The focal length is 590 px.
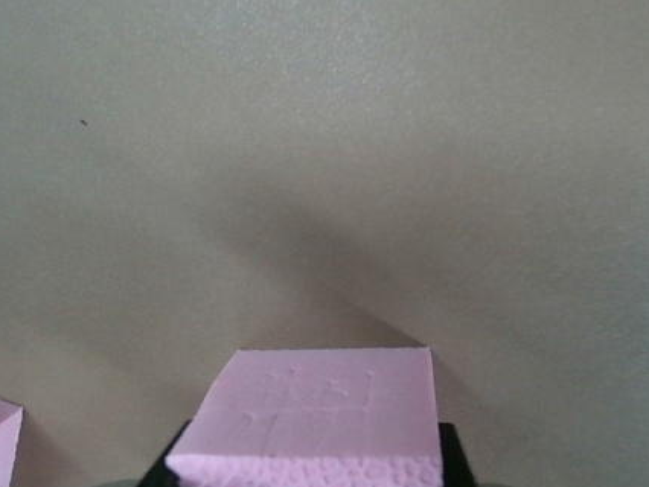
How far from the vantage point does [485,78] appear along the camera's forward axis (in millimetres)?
161

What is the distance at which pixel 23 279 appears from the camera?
192mm

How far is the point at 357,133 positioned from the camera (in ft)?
0.552

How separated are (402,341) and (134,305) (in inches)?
3.33

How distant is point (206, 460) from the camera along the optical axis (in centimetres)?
13.0

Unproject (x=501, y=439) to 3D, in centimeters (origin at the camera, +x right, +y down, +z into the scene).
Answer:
(5.5, 6.1, 17.9)

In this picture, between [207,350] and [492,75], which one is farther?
[207,350]

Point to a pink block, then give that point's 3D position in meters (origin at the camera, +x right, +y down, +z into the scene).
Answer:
(311, 484), at (-0.003, 0.052, 0.127)

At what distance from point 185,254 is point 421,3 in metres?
0.100

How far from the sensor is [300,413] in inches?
5.72

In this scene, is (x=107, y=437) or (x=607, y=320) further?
(x=107, y=437)

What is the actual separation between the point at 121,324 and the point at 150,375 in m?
0.019

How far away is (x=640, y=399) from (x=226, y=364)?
12.7cm

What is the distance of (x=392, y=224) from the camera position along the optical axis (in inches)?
6.77

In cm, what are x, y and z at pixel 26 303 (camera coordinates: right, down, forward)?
(-9.5, 1.9, 19.3)

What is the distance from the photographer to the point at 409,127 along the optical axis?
0.545 ft

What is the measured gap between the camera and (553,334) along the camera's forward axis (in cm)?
17.1
